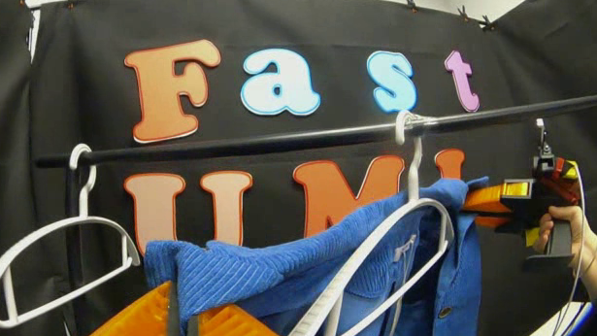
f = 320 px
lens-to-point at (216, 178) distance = 29.5 inches
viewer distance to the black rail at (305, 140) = 11.0 inches
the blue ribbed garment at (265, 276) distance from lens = 5.5 inches
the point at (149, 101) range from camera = 28.7 inches
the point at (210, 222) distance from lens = 29.1 inches
